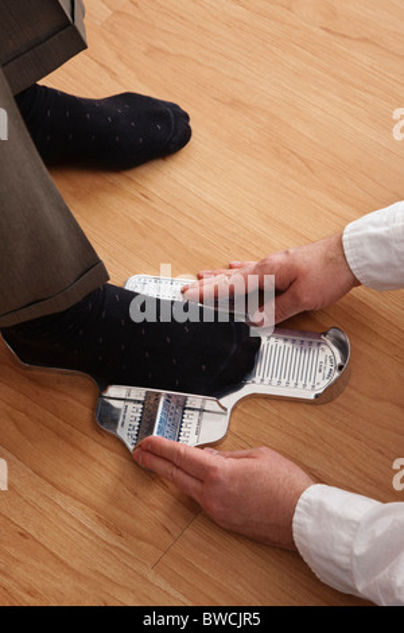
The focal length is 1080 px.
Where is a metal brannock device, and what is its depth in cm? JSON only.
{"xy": [210, 414], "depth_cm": 108.1}
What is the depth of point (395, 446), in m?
1.066
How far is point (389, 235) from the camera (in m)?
1.017
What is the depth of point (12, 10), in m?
0.918
